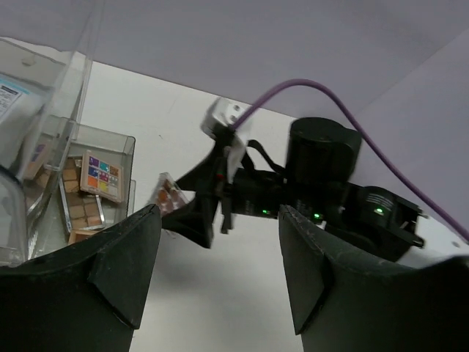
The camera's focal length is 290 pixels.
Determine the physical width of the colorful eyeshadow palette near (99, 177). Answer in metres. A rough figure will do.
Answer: 0.07
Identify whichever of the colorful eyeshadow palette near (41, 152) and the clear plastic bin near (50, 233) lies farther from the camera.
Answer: clear plastic bin
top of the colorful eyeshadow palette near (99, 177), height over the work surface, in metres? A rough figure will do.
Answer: 0.05
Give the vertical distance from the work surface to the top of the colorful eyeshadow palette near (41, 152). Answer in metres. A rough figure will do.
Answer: 0.15
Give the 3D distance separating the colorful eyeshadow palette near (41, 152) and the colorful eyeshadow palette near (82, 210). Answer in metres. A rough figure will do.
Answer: 0.14
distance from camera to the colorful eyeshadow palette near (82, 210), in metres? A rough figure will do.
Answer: 0.42
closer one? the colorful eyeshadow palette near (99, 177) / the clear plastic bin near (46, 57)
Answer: clear plastic bin
